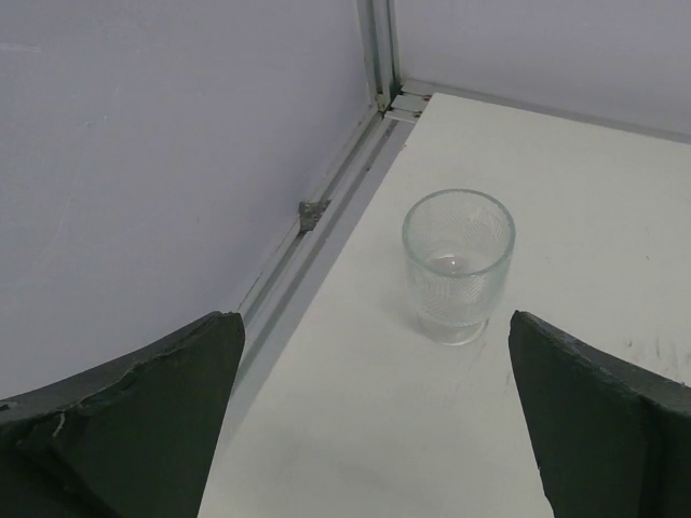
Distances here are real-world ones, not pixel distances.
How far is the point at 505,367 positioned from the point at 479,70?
1.062ft

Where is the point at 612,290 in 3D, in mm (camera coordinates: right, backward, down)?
(212, -356, 25)

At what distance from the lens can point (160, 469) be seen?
0.323 ft

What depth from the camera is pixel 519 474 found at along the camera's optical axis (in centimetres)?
29.9

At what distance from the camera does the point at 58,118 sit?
0.246m

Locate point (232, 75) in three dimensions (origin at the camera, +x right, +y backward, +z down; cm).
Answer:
(-8.2, -34.9, -13.5)

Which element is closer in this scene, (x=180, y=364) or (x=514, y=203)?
(x=180, y=364)

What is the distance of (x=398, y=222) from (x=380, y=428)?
7.26 inches

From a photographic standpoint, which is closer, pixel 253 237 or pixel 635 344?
pixel 635 344

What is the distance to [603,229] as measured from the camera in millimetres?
386

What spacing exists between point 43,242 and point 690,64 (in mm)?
505

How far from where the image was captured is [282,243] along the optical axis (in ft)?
1.589

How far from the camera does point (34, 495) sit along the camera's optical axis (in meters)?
0.064

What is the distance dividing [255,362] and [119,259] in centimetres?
13.9

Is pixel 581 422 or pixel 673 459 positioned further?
pixel 581 422

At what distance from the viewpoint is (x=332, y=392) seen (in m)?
0.353

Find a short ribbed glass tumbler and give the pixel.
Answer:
(458, 264)

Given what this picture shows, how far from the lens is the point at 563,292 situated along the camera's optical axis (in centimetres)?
36.2
